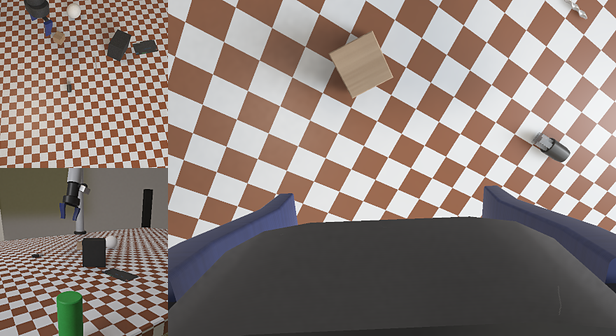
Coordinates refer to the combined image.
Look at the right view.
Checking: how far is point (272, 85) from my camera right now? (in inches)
Approximately 8.3 inches.

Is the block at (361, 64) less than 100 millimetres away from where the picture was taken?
Nope.

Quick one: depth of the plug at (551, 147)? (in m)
Approximately 0.263 metres.

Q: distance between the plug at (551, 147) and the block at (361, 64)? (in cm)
Approximately 19.6 centimetres.

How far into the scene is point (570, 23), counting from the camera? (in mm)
Approximately 233 millimetres.

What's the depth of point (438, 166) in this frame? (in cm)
Approximately 26.4 centimetres.

